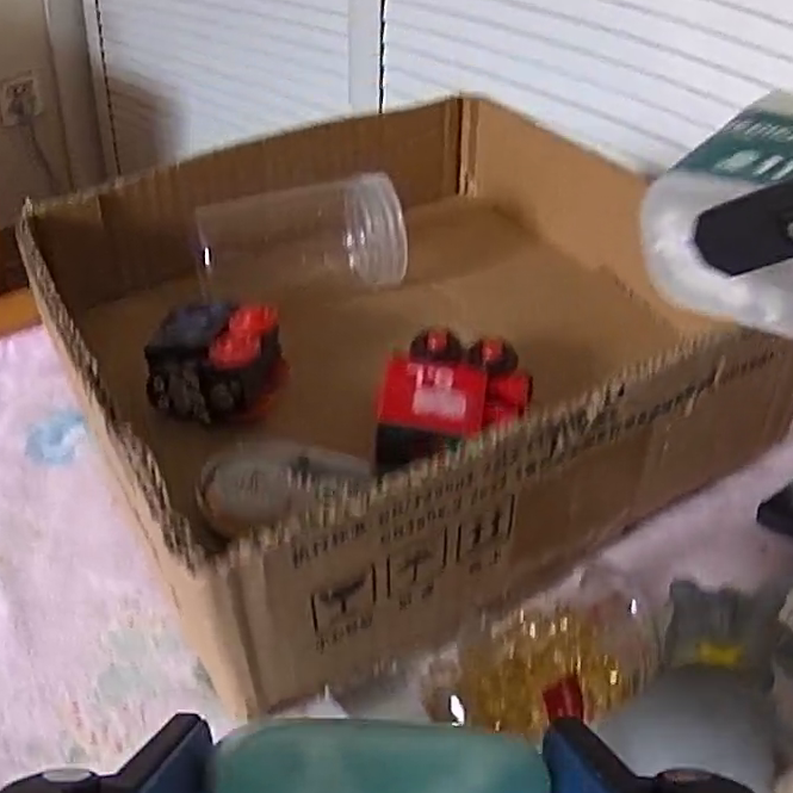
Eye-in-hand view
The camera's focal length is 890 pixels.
**which is nearer, the cardboard box or the black toy car at (214,359)
Options: the black toy car | the cardboard box**
the black toy car

**narrower than 0.086m, the black toy car at (214,359)?
Options: No | Yes**
Yes

